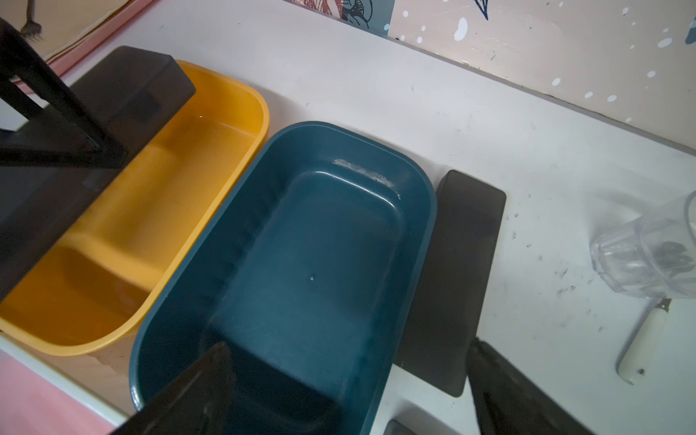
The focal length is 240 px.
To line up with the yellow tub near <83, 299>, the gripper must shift left.
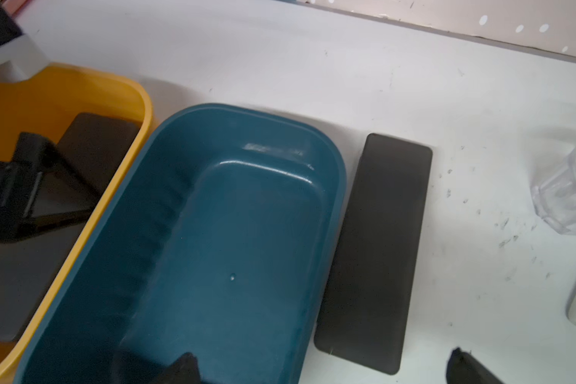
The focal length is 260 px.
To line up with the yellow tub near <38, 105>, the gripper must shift left.
